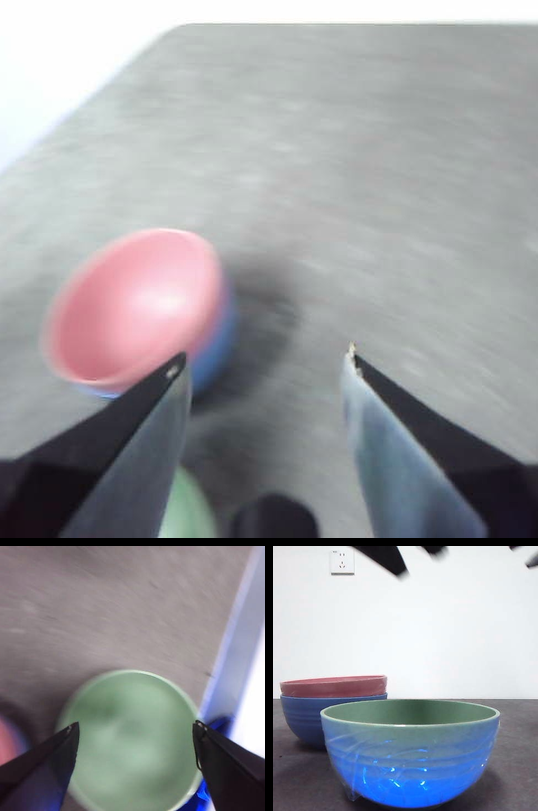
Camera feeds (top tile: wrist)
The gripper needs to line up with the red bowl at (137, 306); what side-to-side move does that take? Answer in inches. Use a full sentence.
For the fingers to line up with the red bowl at (137, 306), the hand should shift 4.7in to the left.
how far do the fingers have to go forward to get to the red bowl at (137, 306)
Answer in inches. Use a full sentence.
To be level with the red bowl at (137, 306), the gripper must still advance 12.1in.
